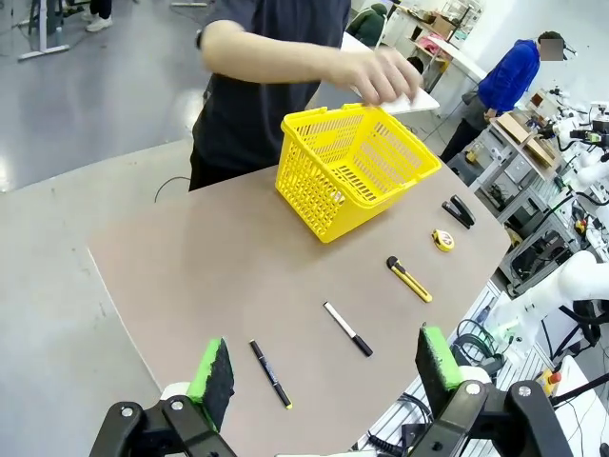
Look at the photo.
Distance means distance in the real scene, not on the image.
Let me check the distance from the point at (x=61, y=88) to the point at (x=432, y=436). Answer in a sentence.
I'd say 2.874 meters.
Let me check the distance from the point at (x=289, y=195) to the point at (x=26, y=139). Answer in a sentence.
I'd say 1.970 meters.
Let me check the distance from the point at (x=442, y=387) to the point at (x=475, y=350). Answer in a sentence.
I'd say 1.022 meters.
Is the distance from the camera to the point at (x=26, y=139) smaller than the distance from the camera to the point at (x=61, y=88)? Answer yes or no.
yes
